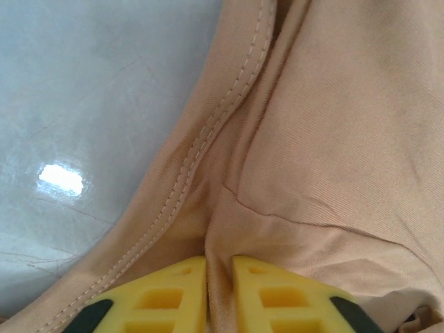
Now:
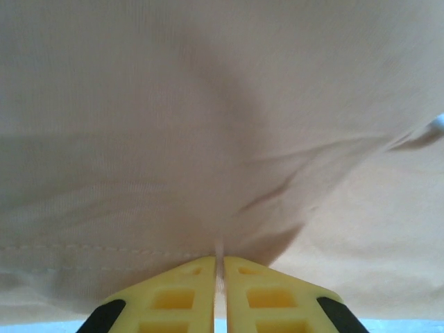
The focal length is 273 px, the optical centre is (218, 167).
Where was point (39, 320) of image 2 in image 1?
out of view
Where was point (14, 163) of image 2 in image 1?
out of view
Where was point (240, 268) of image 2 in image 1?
on the gripper
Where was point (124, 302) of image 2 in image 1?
on the gripper
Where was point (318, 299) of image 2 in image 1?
on the gripper
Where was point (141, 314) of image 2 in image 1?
on the gripper
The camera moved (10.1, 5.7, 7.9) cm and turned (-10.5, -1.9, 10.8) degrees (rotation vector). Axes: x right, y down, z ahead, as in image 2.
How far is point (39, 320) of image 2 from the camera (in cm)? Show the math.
In image 1: out of view, so can't triangulate
Depth ≈ 9.0 cm
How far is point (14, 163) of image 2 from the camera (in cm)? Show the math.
In image 1: out of view, so can't triangulate
Depth ≈ 6.5 cm
